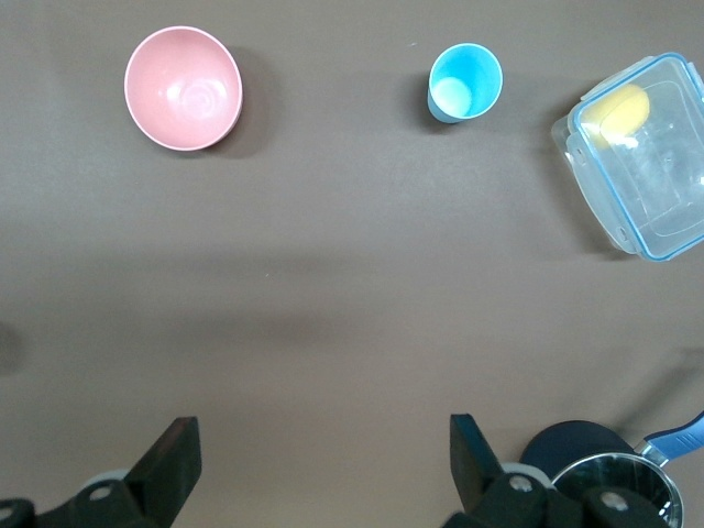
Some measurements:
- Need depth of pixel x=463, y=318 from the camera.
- Roughly 0.558 m from the viewpoint.
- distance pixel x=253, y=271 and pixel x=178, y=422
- Around 0.422 m, point to point.
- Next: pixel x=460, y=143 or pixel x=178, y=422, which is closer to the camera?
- pixel x=178, y=422
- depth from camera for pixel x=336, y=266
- 0.551 m or so.
